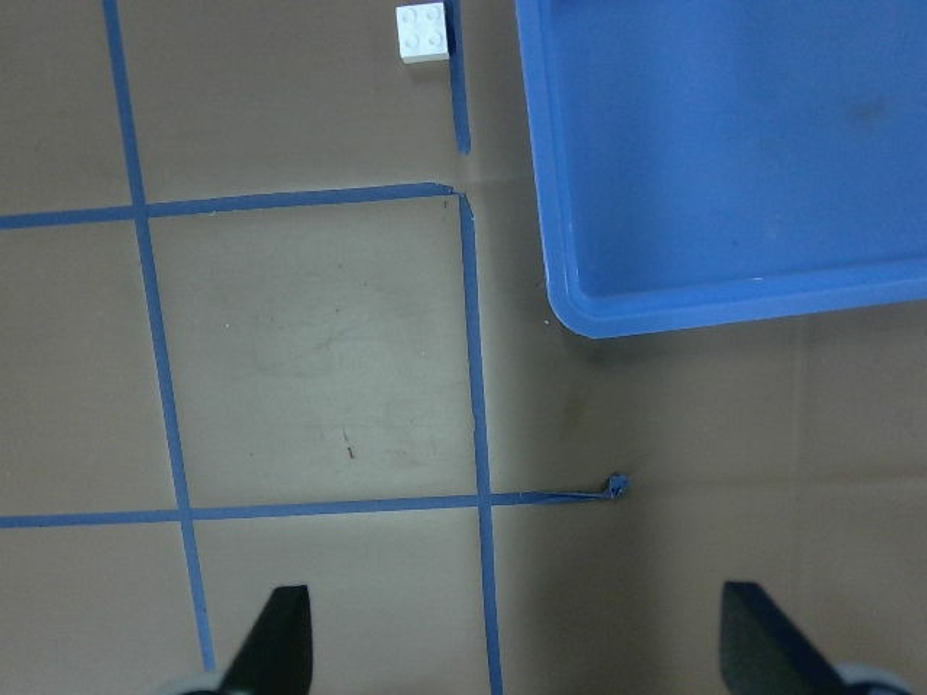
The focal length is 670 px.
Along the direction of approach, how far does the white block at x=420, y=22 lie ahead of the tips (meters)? around 0.311 m
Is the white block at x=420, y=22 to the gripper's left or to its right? left
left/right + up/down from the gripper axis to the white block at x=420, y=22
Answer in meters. left by 0.044 m, then up by 0.244 m
